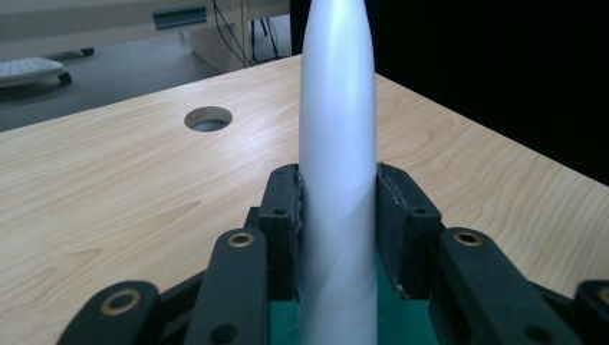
Identify the one closer to the camera: the point at 257,33 or the tube. The tube.
how far away is the point at 72,183 from the camera in this shot About 250 millimeters.
Would you say the point at 391,153 sits under 400 millimeters away from the camera? Yes.
